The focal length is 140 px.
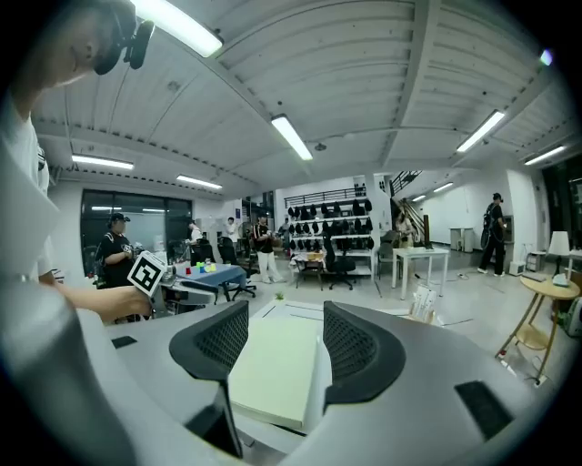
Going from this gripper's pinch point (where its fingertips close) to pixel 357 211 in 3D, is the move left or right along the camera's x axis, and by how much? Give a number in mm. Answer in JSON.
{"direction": "right", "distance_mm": 1554}

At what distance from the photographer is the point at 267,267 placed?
124.39 inches

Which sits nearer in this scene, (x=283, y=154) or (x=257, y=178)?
(x=283, y=154)

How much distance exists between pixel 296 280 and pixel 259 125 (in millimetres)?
3150

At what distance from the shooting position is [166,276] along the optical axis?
235 mm

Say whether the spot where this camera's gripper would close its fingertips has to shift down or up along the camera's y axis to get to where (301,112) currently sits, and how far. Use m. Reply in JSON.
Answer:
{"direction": "up", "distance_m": 1.808}

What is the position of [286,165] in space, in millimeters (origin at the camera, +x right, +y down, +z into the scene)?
(-36, -1747, 3279)

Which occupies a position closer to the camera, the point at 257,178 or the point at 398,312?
the point at 398,312

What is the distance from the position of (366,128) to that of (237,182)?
3599 mm

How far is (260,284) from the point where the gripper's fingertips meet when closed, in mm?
3202

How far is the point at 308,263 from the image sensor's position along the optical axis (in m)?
3.103

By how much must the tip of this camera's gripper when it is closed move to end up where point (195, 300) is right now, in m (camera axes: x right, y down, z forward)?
(-0.185, 0.085, 0.129)

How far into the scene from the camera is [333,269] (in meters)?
2.688

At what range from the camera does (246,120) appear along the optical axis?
167.3 cm

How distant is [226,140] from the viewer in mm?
2076

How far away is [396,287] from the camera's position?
2139 mm

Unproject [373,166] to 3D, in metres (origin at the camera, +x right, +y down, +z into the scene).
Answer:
(2.185, -1.748, 3.004)

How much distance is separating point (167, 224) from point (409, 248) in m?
6.275

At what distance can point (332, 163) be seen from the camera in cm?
325.0

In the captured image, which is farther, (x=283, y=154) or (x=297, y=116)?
(x=283, y=154)

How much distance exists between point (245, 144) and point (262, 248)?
7.061 feet

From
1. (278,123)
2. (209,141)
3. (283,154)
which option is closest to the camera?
(278,123)

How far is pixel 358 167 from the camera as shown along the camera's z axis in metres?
3.196

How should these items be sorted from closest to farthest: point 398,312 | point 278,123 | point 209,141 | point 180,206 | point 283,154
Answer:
point 398,312, point 278,123, point 209,141, point 283,154, point 180,206

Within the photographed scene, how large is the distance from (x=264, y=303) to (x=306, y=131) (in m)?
3.025

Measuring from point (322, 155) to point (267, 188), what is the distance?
6.951 ft

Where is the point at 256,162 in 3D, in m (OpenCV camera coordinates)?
(-0.748, -1.706, 3.024)
